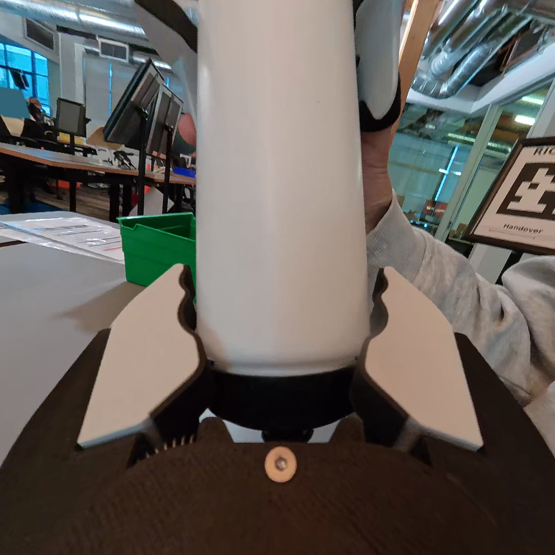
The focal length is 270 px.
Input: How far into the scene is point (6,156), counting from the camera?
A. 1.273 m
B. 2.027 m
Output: B. 2.027 m
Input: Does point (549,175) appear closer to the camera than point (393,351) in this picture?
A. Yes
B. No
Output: B. No
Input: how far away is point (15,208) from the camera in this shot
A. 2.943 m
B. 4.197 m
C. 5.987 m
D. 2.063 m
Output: D. 2.063 m
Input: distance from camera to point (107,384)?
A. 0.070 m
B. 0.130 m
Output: A. 0.070 m
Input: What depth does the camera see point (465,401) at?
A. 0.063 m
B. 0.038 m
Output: A. 0.063 m
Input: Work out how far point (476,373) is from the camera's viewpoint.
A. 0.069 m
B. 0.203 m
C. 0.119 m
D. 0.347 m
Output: A. 0.069 m
